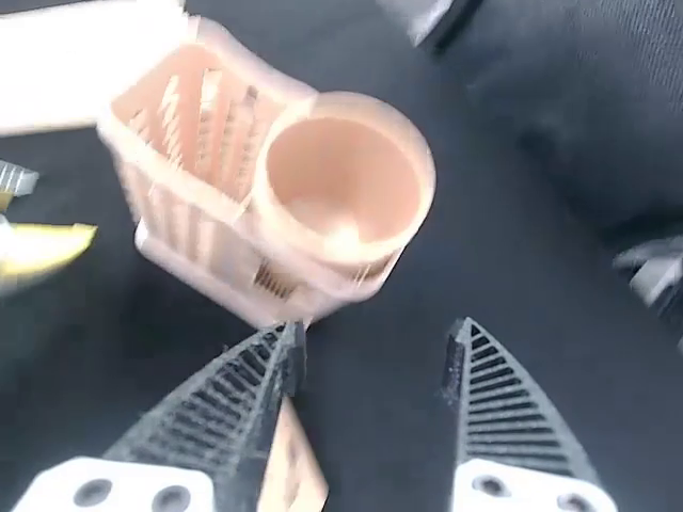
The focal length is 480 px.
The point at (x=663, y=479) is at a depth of 15.4 inches.
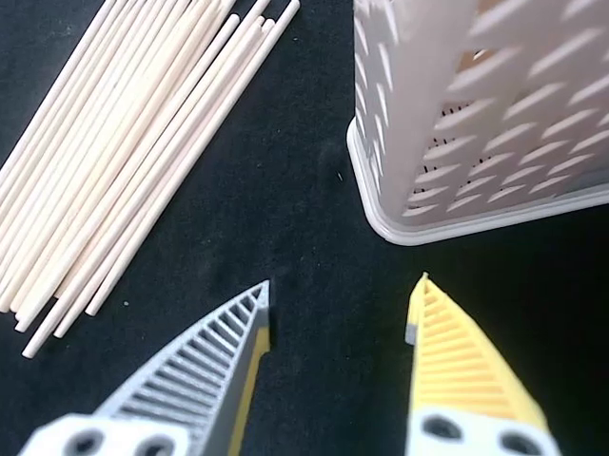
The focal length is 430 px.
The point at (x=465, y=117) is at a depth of 4.2 inches.
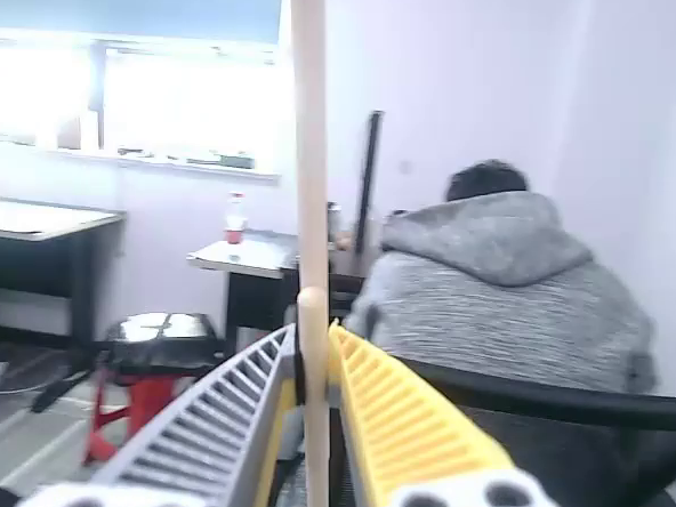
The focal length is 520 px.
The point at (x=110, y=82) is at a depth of 81.5 inches.
